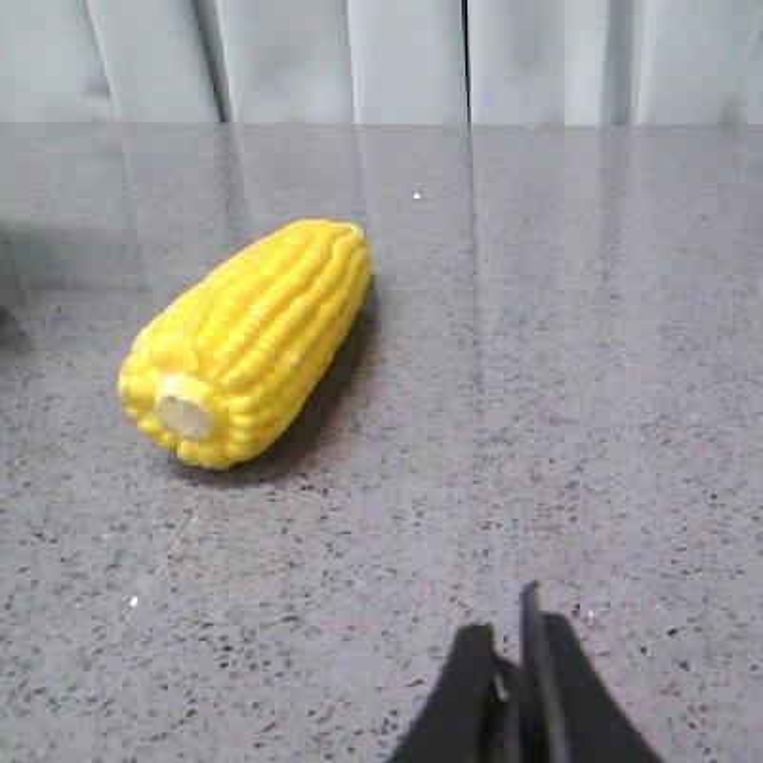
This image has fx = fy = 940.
- How far in the gripper's pointing direction does the corn at (226, 367) lie beyond the fingertips in centimeters?
- 16.1 centimeters
- The corn at (226, 367), left or right of the fingertips, and how much in centimeters?
- left by 8.2 centimeters
